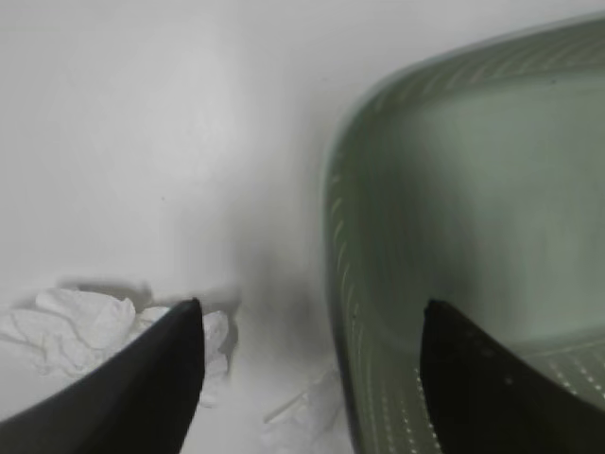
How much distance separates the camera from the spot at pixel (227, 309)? 212 millimetres
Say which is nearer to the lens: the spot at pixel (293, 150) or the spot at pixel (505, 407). The spot at pixel (505, 407)
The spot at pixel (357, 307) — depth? 214 millimetres
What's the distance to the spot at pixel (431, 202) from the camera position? 205 millimetres
